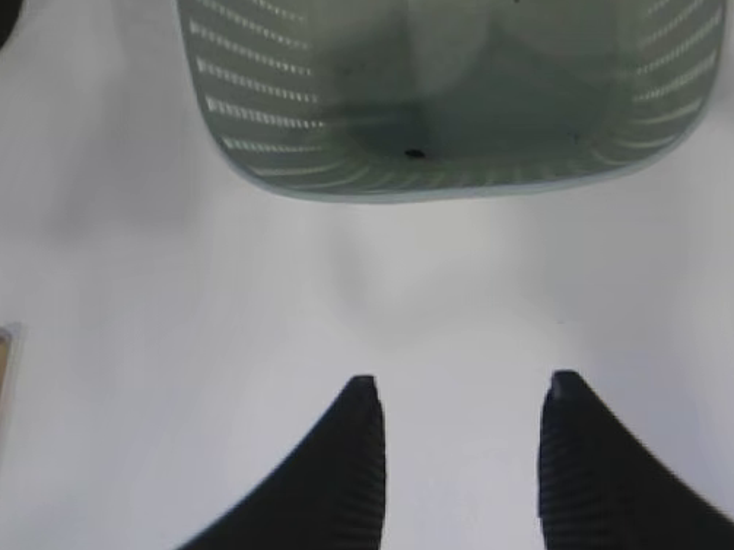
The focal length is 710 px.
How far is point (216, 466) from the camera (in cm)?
29.8
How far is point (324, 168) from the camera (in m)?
0.256
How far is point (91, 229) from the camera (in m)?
0.304
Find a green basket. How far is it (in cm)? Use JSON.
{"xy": [359, 73], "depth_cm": 28.8}
